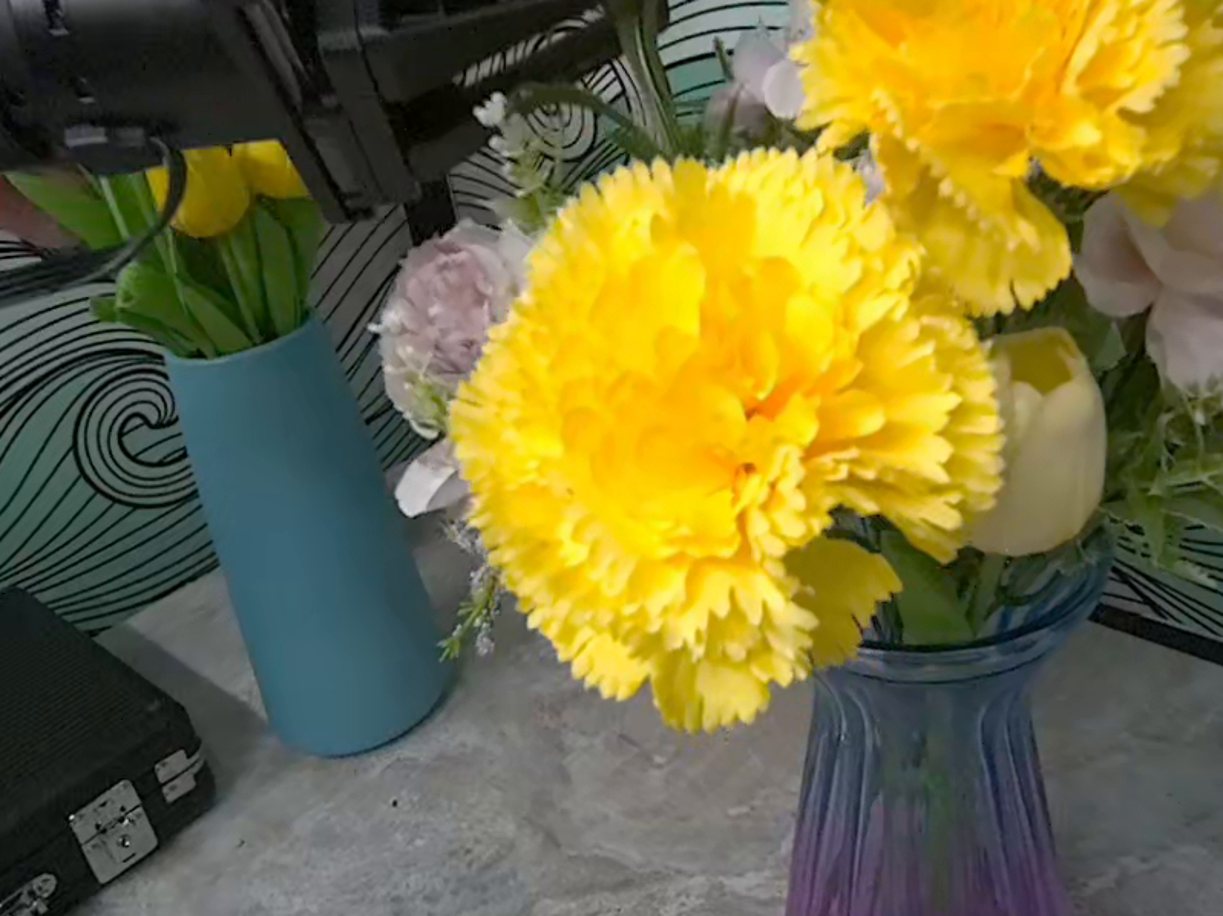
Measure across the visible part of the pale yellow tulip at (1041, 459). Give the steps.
True size: about 4.1 cm
Opposite edges: (1027, 554), (1061, 330)
Size in pixels = sqrt((1061 - 1027)^2 + (554 - 330)^2) = 227 px
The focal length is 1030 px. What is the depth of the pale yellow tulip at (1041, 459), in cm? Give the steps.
Distance from the camera = focal length * true size / size in pixels = 1030 * 4.1 / 227 = 18.6 cm
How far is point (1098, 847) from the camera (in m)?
0.471
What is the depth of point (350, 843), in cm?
50.9
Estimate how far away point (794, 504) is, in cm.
12.9
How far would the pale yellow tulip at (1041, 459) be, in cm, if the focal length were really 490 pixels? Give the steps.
Distance from the camera = focal length * true size / size in pixels = 490 * 4.1 / 227 = 8.9 cm
